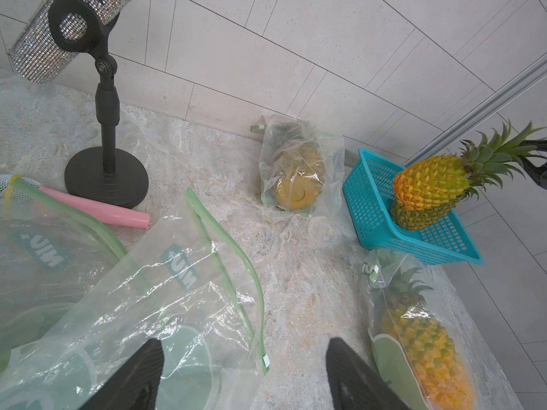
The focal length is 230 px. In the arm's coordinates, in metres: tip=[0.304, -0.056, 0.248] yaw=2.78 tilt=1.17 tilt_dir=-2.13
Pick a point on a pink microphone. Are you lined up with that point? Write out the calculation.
Pink microphone: at (94, 209)
Spot straight below the gripper: (161, 381)
Gap right in the image ≈ -0.127 m
Gap up in the image ≈ 0.170 m
Image right, in the arm's axes = (cos(yaw), sin(yaw)) = (cos(2.78), sin(2.78)) = (-0.935, 0.354)
Image up, in the arm's axes = (-sin(yaw), cos(yaw)) = (-0.354, -0.935)
Move = gap right · image right + gap up · image up = -0.127 · (-0.935, 0.354) + 0.170 · (-0.354, -0.935) = (0.059, -0.204) m
Target = tip + move = (0.304, -0.056) + (0.059, -0.204) = (0.363, -0.260) m
Length of the move = √(0.059² + (-0.204)²) = 0.212 m
Lined up (within 0.02 m)? 0.212 ≥ 0.02, so no
